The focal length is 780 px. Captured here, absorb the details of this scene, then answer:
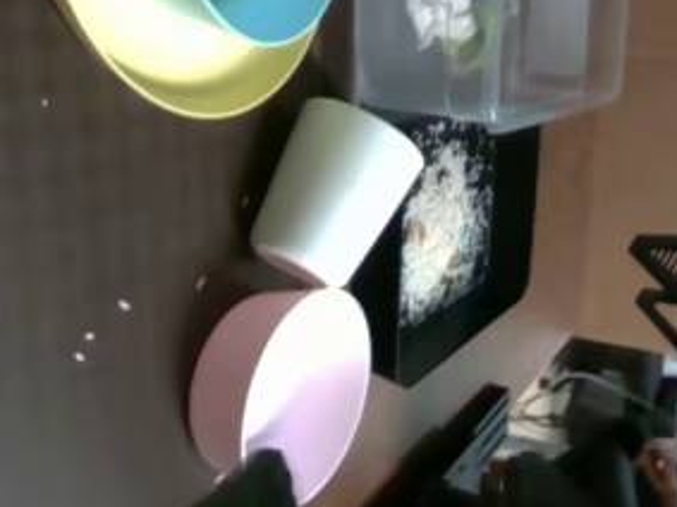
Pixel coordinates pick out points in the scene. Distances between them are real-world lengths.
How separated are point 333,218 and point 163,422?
13.4 cm

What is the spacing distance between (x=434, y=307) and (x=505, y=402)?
0.209 metres

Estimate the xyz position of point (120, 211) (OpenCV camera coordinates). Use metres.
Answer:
(-0.096, -0.019, 0.353)

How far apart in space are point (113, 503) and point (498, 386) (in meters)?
0.533

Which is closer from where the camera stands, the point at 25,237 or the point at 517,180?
the point at 25,237

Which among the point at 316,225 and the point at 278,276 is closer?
the point at 316,225

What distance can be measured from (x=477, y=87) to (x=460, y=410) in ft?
1.274

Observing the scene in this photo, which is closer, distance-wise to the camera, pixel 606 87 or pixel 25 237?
pixel 25 237

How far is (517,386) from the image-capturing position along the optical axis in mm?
894

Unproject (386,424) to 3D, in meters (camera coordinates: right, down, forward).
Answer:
(0.038, 0.132, 0.610)

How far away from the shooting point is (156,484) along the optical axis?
15.74 inches

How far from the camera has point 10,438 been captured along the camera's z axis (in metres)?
0.323

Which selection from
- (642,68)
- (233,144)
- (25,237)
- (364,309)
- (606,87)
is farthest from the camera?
(642,68)

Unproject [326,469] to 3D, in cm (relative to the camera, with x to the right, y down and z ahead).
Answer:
(-0.6, 12.6, 46.1)

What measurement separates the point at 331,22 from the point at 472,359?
0.401 metres

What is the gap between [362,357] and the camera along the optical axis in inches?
18.32

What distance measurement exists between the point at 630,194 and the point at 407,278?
1.666ft

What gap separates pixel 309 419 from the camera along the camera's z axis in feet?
1.504

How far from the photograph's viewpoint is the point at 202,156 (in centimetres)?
39.0

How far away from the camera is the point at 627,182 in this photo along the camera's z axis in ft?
3.207

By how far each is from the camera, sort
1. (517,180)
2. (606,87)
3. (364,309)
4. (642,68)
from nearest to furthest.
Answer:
(364,309), (606,87), (517,180), (642,68)

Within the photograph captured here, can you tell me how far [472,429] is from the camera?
2.415ft

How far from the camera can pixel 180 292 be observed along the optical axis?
39.3 centimetres
